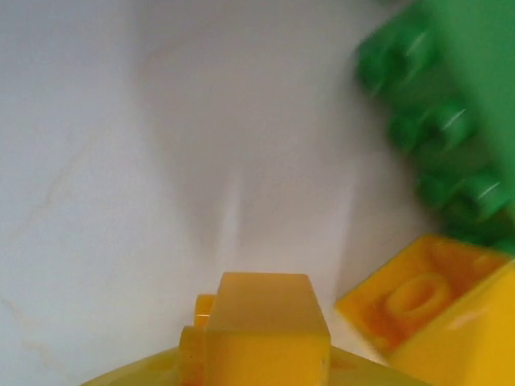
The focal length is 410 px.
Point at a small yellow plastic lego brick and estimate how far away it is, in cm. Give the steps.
Pixel: (267, 340)
Endpoints: (205, 367), (328, 367)
Apparent size = 328 - 205 = 123 px
Physical size ≈ 1.9 cm
Distance = focal length × physical size / apparent size = 410 × 1.9 / 123 = 6.3 cm
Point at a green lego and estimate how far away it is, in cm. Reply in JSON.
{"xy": [470, 71], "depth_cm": 7.2}
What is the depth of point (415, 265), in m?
0.102
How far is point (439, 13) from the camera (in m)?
0.070
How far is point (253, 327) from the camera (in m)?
0.061
